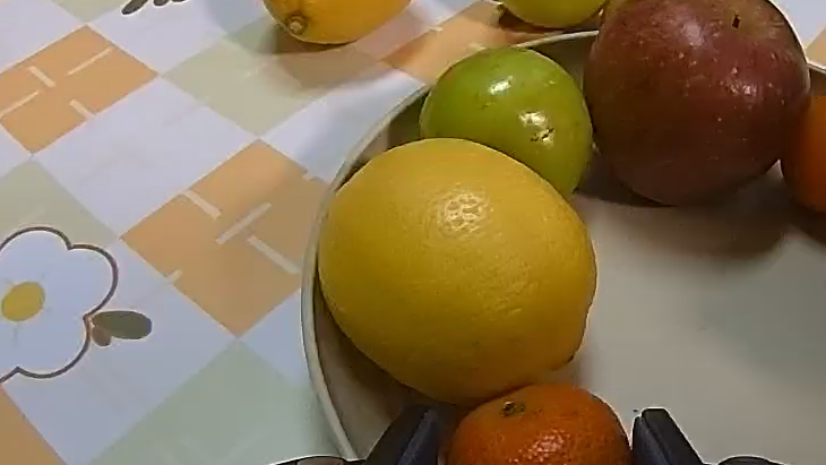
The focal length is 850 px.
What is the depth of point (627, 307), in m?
0.217
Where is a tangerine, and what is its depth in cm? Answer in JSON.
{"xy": [541, 461], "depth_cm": 14.2}
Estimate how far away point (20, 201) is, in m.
0.230
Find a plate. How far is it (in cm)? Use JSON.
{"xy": [729, 318], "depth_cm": 21.8}
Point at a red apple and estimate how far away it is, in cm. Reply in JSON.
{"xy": [698, 72], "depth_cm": 20.6}
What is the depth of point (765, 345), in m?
0.213
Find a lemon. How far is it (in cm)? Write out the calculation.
Position in the image: (453, 261)
Edge pixels: (358, 171), (556, 368)
Span in the image = √((556 − 358)² + (368 − 171)²) = 279 px
Physical span ≈ 5.7 cm
Depth = focal length × physical span / span in the image = 850 × 5.7 / 279 = 17.4 cm
